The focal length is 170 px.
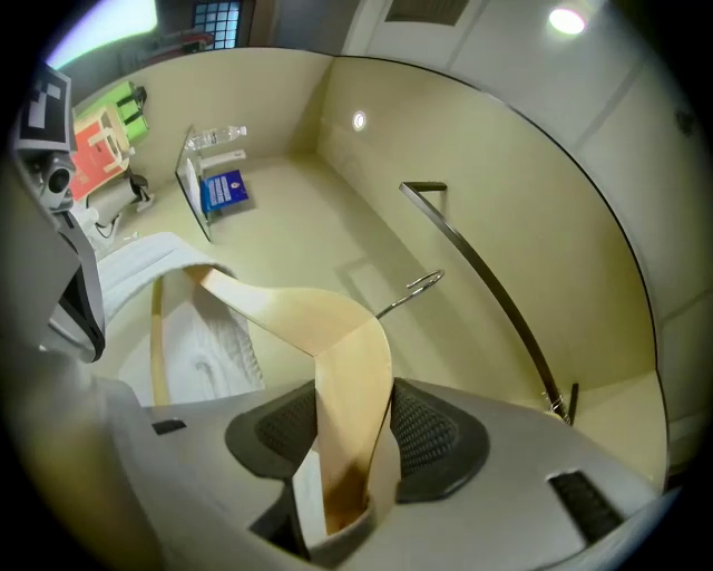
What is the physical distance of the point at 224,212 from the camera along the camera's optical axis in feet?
1.62

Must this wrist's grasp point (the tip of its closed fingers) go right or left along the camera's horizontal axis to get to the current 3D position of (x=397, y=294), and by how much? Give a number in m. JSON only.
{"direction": "right", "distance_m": 0.134}

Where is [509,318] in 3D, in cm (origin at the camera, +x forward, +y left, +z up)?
(26.8, -30.3, -5.9)

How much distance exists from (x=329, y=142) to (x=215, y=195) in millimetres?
637

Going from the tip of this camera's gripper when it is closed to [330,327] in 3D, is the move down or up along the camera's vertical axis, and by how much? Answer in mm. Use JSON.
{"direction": "up", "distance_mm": 27}

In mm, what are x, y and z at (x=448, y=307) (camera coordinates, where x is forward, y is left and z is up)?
(579, -334, -68)

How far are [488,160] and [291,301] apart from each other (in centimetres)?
54.5

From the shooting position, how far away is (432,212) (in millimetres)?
320

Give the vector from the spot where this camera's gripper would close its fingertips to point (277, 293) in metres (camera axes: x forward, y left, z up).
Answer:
(0.012, 0.052, 0.049)

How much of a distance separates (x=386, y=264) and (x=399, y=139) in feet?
1.48

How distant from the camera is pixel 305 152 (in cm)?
81.7

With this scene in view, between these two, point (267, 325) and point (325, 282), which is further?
point (325, 282)

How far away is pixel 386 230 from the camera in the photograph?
2.196ft

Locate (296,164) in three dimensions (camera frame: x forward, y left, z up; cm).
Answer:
(73.2, 31.7, 64.5)

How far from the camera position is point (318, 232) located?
566 millimetres

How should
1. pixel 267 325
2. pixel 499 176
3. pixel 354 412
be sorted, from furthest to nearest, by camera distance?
pixel 499 176, pixel 267 325, pixel 354 412

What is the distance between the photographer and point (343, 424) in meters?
0.08

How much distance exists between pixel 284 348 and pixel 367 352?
0.35 m

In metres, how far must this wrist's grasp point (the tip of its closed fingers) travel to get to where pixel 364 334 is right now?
0.03

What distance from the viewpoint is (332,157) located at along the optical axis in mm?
765

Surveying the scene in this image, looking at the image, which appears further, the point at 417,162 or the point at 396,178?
the point at 396,178

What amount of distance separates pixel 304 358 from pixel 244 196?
0.57 meters

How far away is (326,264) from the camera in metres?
0.52

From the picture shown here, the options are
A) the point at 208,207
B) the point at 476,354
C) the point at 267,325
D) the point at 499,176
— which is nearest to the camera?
the point at 267,325

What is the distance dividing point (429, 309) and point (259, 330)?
52.0 cm

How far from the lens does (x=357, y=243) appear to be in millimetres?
592

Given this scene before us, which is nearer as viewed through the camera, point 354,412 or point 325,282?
point 354,412
